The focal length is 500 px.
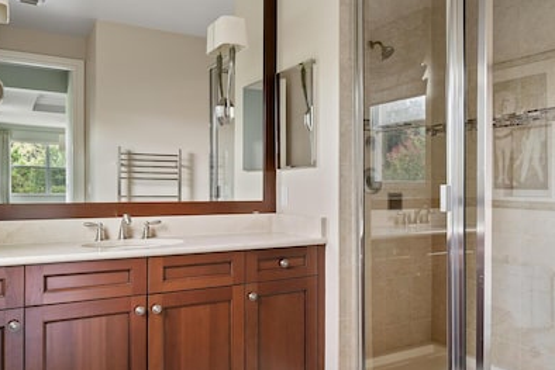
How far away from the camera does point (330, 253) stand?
2501 mm

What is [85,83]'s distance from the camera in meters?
2.54

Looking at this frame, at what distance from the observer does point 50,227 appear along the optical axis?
8.04 feet

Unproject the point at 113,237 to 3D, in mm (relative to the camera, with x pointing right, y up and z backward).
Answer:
(-792, -260, -2564)

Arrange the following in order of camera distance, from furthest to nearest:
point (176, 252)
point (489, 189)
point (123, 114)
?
point (123, 114) → point (176, 252) → point (489, 189)

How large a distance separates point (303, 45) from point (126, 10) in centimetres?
90

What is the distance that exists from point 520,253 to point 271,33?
1.85m

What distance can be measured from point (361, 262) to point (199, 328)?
0.83 m

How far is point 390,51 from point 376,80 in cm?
15

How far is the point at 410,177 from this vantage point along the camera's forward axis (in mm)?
2267

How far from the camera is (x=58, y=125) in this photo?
2.48m

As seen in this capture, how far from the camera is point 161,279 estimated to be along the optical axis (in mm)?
2160

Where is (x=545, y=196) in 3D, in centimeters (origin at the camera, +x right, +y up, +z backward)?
(120, -5, -211)

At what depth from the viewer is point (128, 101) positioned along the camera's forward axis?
2.64m

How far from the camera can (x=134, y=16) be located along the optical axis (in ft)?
8.76

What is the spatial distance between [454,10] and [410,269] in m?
1.16

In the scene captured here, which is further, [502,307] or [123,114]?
[123,114]

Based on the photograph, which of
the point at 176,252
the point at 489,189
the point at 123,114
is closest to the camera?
the point at 489,189

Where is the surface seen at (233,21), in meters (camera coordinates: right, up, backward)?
(-0.22, 0.87, -2.76)

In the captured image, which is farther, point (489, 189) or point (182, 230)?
point (182, 230)

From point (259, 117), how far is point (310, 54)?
488 millimetres

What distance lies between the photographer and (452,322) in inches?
75.8

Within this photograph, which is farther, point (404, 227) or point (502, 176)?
point (404, 227)
